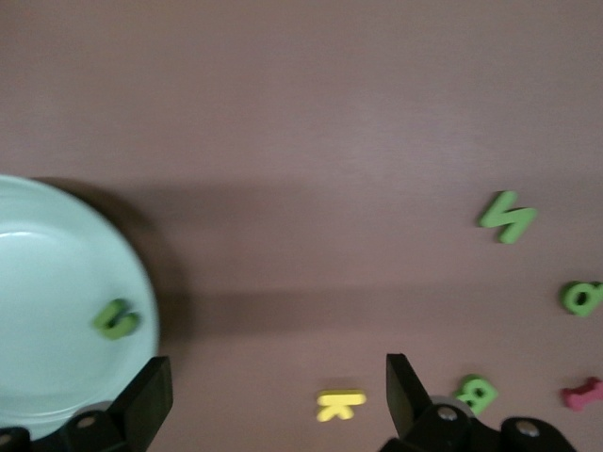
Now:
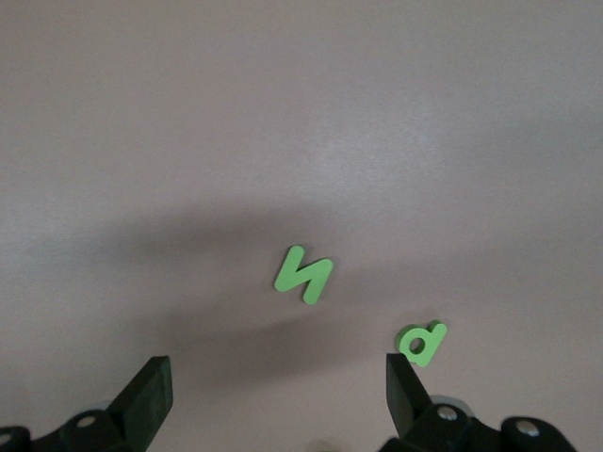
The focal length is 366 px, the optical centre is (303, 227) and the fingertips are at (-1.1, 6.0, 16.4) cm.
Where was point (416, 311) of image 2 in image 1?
[582, 270]
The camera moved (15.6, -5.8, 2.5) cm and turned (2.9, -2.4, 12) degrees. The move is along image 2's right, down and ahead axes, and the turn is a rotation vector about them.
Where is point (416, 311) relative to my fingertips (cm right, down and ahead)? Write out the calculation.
Same point in image 1: (582, 270)
Lens distortion: small
With the camera's turn undone = (582, 270) rotated by (-2.9, 2.4, -12) degrees = (613, 228)
Shift in x = 613 − 416 = 197 px
Pixels from centre = 613 − 303 = 310 px
Depth = (focal length × move right − pixels from centre × move ahead) ÷ shift = (366 × 15.6 − 310 × 2.5) ÷ 197 = (5709.6 − 775) ÷ 197 = 4934.6 ÷ 197 = 25.0 cm
Right of the camera = (x − centre x) × depth ÷ focal length = (416 − 303) × 25.0 ÷ 366 = 7.7 cm
Down from the camera = (y − centre y) × depth ÷ focal length = (311 − 227) × 25.0 ÷ 366 = 5.7 cm
From the fingertips = (right, down, depth) − fingertips = (7.7, 5.7, 25.0) − (-1.1, 6.0, 16.4) = (8.8, -0.3, 8.6) cm
Between the fingers? no
